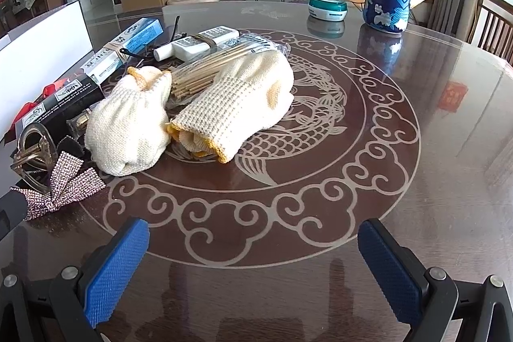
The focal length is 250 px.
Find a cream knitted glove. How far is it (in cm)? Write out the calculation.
Position in the image: (248, 97)
Edges: (213, 81), (261, 129)
Apparent span = √((261 - 213)² + (129 - 81)²) = 68 px
True span ≈ 5.1 cm
Depth = focal length · true span / apparent span = 250 · 5.1 / 68 = 18.8 cm
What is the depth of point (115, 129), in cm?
14.6
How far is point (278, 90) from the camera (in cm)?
18.5
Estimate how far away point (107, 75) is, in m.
0.257
